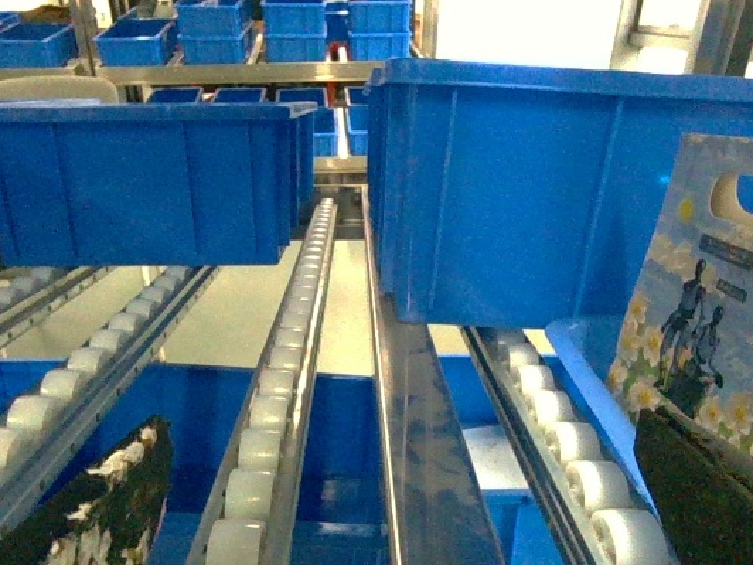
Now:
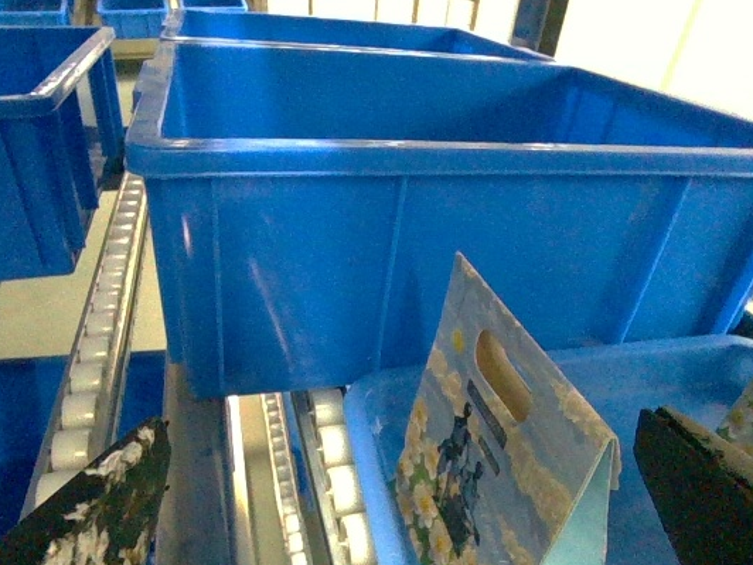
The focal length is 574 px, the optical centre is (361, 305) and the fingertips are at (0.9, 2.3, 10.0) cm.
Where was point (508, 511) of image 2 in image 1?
out of view
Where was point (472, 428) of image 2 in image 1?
[707, 280]
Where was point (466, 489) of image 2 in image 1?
[701, 345]
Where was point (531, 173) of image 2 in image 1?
[749, 100]
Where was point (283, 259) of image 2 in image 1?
[500, 189]
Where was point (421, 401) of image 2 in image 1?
[638, 296]
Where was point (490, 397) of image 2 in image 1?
[731, 231]
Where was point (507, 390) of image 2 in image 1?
[751, 213]
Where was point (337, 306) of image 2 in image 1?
[545, 238]
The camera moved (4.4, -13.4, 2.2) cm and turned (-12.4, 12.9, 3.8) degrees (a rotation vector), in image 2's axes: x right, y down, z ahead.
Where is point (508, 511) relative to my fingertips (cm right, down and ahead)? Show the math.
Same point in image 1: out of view, so can't triangulate
Depth by eye ≈ 22.4 cm
Right of the camera = (x − centre x) × depth ÷ focal length = (508 − 361) × 22.4 ÷ 574 = 5.7 cm
Down from the camera = (y − centre y) × depth ÷ focal length = (511 − 305) × 22.4 ÷ 574 = 8.0 cm
From the fingertips = (right, down, depth) − fingertips = (5.7, 8.0, 22.4) − (0.9, 2.3, 10.0) = (4.8, 5.7, 12.4) cm
Between the fingers? no
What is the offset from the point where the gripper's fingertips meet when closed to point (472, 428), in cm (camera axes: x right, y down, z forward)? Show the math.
Same point in image 1: (707, 280)
Lens distortion: small
Without the rotation = (707, 280) rotated by (12.4, -12.9, -3.8) degrees = (552, 143)
Parallax in y = 143 − 428 = -285 px
Pixels from centre = 143 − 305 = -162 px
Depth = (focal length × move down − pixels from centre × move ahead) ÷ parallax = (574 × (-13.4) − (-162) × 2.2) ÷ (-285) = (-7691.6 − (-356.4)) ÷ (-285) = -7335.2 ÷ (-285) = 25.7 cm
Right of the camera = (x − centre x) × depth ÷ focal length = (472 − 361) × 25.7 ÷ 574 = 5.0 cm
Down from the camera = (y − centre y) × depth ÷ focal length = (428 − 305) × 25.7 ÷ 574 = 5.5 cm
From the fingertips = (right, down, depth) − fingertips = (5.0, 5.5, 25.7) − (0.9, 2.3, 10.0) = (4.1, 3.2, 15.7) cm
Between the fingers? no
